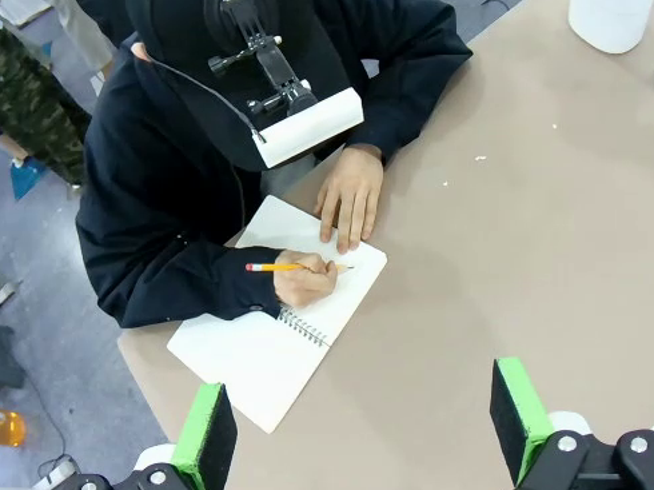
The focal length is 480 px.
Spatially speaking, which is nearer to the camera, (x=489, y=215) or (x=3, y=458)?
(x=489, y=215)

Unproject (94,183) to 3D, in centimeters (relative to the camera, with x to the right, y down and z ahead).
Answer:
(-32.3, -8.5, 61.5)

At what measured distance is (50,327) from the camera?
1858 millimetres

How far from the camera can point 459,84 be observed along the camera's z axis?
2.355 ft

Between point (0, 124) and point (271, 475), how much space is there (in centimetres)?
174.6

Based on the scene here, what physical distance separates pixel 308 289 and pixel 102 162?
326mm

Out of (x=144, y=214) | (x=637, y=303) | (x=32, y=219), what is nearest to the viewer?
(x=637, y=303)

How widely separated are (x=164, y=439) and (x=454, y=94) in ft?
4.82

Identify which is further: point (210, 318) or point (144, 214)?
point (210, 318)

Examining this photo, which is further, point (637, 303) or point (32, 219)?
point (32, 219)

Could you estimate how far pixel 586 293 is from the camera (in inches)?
21.91

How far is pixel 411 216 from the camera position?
658 mm

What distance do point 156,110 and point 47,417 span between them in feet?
5.60

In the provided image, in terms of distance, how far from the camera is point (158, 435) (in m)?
1.57

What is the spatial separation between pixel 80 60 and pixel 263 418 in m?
2.75

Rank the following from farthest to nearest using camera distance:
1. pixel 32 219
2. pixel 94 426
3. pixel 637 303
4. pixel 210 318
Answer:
1. pixel 32 219
2. pixel 94 426
3. pixel 210 318
4. pixel 637 303

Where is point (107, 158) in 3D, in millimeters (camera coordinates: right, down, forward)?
(-294, -116, 596)

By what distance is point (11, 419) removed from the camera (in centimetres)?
164.7

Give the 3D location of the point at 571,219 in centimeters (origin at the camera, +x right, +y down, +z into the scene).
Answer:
(33.0, -3.3, 59.5)

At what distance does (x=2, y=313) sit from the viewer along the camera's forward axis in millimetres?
1974

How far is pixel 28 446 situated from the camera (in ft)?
5.47

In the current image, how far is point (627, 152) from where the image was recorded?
23.71 inches

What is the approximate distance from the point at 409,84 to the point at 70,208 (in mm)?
1949
